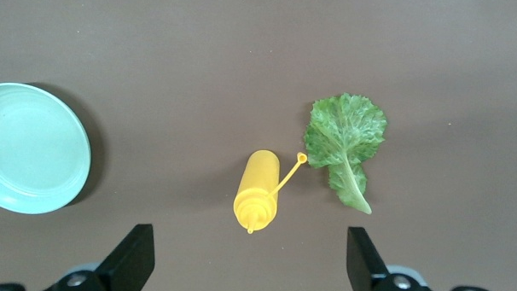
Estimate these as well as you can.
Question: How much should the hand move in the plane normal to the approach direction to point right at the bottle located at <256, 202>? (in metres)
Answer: left: 0.007, down: 0.054

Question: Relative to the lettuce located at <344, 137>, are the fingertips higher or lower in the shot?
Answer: lower

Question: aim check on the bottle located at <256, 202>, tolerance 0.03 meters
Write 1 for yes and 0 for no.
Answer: 0

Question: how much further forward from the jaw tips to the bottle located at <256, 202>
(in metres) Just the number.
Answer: 0.177

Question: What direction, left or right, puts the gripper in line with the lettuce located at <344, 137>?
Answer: right

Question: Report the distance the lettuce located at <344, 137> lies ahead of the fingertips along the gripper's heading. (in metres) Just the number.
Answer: 0.296

